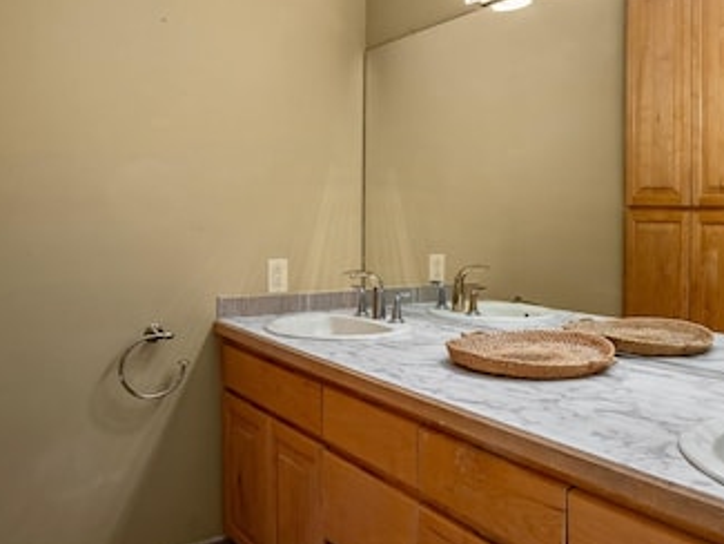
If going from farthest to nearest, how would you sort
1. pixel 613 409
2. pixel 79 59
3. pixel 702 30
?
pixel 79 59, pixel 702 30, pixel 613 409

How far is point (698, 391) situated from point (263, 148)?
1785 millimetres

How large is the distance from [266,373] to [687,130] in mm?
1388

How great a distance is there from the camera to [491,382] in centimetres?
148

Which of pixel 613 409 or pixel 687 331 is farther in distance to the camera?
pixel 687 331

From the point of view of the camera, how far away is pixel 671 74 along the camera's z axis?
1533 millimetres

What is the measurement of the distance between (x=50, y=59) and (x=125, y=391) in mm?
1067

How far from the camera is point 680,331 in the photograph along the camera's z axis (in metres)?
1.55

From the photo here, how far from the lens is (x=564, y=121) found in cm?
186

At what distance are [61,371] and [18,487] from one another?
0.35 m

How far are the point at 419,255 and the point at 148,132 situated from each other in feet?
3.30

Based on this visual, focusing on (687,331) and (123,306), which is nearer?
(687,331)

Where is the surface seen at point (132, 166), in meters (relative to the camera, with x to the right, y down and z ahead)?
(-0.73, -0.35, 2.40)

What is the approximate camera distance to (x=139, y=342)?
2.45m

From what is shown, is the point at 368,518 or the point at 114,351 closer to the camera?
the point at 368,518

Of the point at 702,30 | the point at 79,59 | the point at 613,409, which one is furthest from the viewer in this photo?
the point at 79,59

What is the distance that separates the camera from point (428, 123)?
252 cm

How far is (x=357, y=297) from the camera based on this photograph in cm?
275

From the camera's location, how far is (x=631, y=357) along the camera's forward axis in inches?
62.8

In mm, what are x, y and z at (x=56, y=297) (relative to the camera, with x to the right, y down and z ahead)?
(-914, 68, 2337)

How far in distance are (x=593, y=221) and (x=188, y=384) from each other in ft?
4.90

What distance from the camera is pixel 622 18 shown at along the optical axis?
1.70m

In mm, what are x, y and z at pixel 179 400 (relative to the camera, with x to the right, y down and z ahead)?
(-593, 422, 2527)
